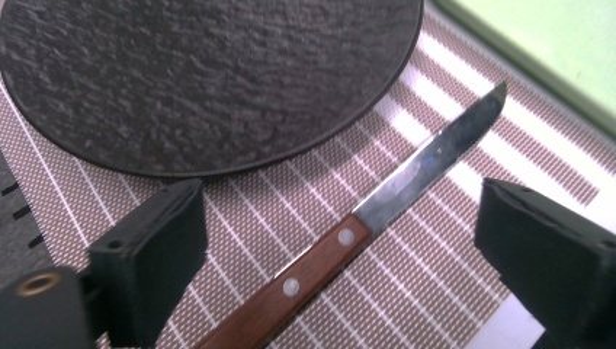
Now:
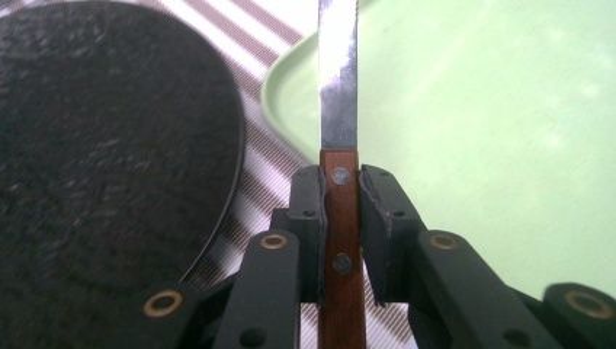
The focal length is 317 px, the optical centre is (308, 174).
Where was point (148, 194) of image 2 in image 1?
[313, 41]
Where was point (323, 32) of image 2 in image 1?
out of view
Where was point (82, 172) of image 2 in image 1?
[241, 20]
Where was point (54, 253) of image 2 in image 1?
[221, 83]
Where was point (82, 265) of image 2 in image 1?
[251, 94]
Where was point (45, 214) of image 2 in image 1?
[209, 51]
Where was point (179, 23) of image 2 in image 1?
out of view
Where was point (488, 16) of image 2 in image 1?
out of view
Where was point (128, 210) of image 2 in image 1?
[293, 53]
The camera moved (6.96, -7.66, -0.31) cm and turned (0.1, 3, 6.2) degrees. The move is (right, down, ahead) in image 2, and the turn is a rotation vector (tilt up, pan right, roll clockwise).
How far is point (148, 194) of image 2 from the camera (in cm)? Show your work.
Match in image 1: (313, 41)
Lens distortion: small
With the camera's turn undone = (313, 41) rotated by (-0.1, -3, -6.2) degrees = (282, 43)
Disparity in y = 43 - 194 = -151 px
Pixels from centre = 43 - 174 = -131 px
Depth = (focal length * move down - pixels from centre * move ahead) / disparity = (317 * (-7.66) - (-131) * (-0.31)) / (-151) = (-2428.22 - 40.61) / (-151) = -2468.83 / (-151) = 16.3 cm
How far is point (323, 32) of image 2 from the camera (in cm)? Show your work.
Match in image 1: out of view, so can't triangulate
Estimated depth: about 10.2 cm
